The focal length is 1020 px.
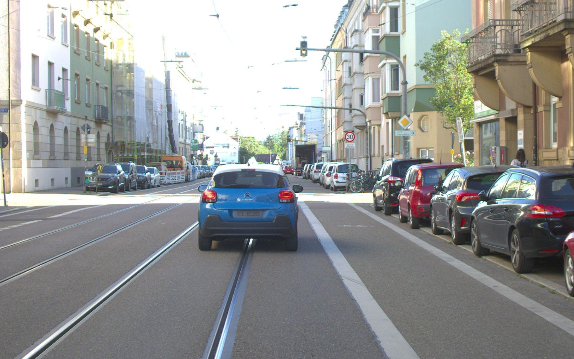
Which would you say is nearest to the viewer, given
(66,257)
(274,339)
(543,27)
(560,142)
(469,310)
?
(274,339)

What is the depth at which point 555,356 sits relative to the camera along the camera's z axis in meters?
8.45

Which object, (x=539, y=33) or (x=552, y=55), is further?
(x=539, y=33)

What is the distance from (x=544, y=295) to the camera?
40.5 ft

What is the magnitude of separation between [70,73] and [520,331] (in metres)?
54.7

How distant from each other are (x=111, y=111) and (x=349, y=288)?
206 feet

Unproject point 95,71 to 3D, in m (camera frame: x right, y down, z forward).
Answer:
(-12.85, -7.05, 69.57)

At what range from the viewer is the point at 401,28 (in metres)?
58.3

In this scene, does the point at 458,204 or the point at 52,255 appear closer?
the point at 52,255

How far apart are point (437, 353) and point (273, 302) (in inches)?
119

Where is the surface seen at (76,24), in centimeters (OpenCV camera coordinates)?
(-1300, -932, 6369)

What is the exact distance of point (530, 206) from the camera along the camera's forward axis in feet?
46.9

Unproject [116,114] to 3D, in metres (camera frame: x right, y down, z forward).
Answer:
(-12.37, -4.45, 74.99)

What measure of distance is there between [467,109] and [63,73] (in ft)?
81.2

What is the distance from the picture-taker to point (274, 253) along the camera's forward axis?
1700cm

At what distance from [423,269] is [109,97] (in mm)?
62528

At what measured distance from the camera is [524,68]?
92.9ft

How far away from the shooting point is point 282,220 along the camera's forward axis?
54.0 ft

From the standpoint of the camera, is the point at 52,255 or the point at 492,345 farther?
the point at 52,255

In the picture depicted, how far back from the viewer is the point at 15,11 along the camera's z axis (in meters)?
51.9

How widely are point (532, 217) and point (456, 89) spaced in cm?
3521

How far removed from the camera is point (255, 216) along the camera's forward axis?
647 inches

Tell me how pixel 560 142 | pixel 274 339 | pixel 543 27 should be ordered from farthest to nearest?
1. pixel 560 142
2. pixel 543 27
3. pixel 274 339
